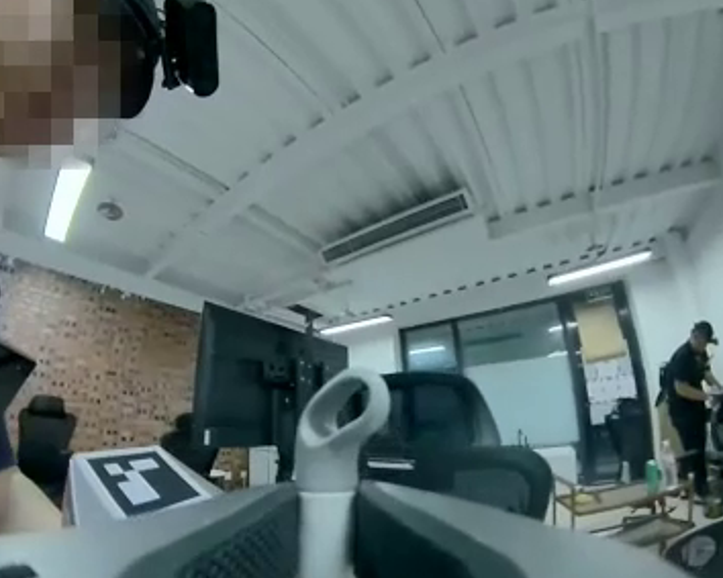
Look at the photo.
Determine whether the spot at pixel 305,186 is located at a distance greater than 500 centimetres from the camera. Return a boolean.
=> False
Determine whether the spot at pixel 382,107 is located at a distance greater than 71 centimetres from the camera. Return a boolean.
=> True
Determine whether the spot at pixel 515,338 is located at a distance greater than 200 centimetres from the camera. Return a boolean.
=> True
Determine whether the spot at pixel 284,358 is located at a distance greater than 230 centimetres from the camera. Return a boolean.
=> False
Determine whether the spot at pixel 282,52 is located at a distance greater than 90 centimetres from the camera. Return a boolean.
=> True
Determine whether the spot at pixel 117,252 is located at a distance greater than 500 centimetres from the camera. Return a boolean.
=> False
